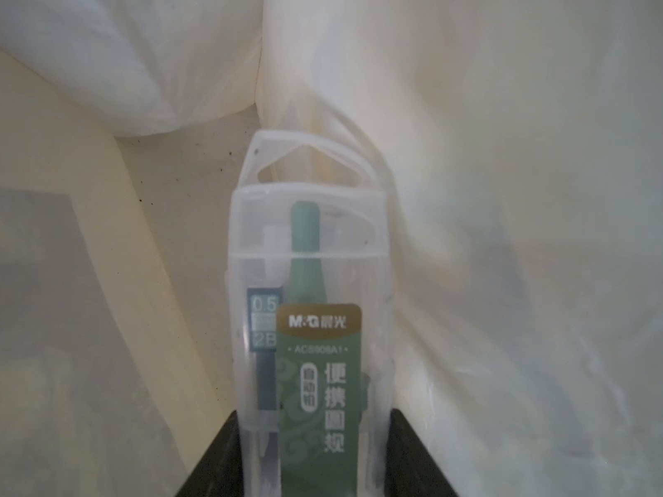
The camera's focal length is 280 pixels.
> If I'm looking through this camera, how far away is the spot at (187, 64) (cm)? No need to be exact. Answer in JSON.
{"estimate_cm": 12}
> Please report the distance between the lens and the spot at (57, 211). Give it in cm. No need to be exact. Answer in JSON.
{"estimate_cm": 14}
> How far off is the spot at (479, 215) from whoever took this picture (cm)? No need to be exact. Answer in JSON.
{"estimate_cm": 6}
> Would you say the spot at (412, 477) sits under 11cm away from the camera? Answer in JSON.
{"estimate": true}
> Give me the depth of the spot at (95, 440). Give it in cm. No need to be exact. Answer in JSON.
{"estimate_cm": 13}
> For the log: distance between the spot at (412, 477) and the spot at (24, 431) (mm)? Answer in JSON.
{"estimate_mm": 148}
